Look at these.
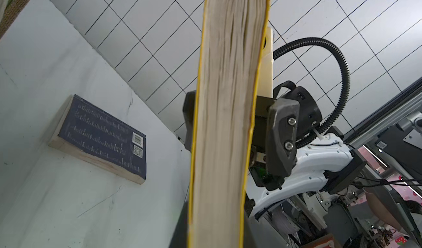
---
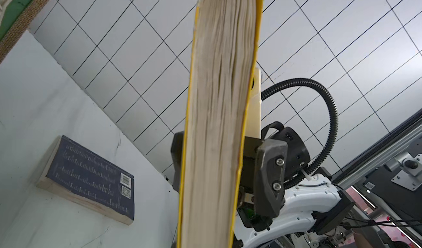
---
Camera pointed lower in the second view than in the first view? No
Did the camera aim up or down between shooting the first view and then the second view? Up
